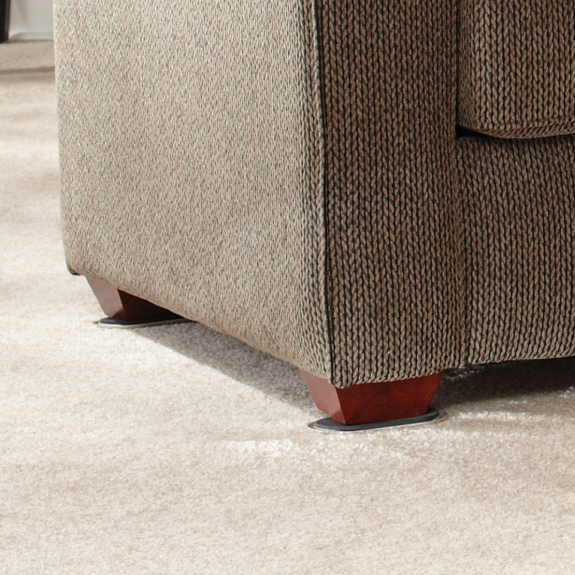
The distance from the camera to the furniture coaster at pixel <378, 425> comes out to 2.45 m.
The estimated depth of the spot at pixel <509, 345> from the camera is 2.42 m.
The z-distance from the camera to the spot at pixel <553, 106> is 2.35 m.
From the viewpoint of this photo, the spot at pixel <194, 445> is 2.40 m away.
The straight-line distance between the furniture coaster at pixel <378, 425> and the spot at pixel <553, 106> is 0.52 m.
